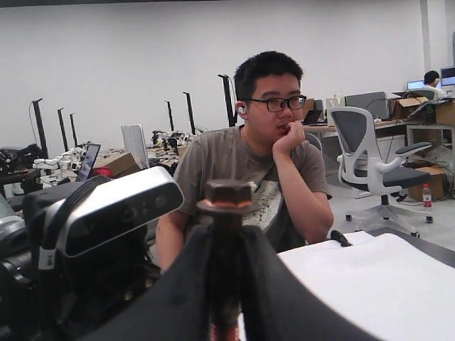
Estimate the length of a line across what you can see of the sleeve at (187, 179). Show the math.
True size ~ 19.7 cm
Edge pixels: (184, 212), (192, 142)
Size in the image = sqrt((192 - 184)**2 + (212 - 142)**2) = 70 px
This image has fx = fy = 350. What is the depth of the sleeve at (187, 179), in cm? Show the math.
Distance = focal length * true size / size in the image = 350 * 19.7 / 70 = 98.5 cm
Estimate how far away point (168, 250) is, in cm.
84.5
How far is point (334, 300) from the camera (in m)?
0.581
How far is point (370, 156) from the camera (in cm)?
253.6
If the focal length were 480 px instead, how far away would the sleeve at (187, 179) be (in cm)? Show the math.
Distance = focal length * true size / size in the image = 480 * 19.7 / 70 = 135.1 cm
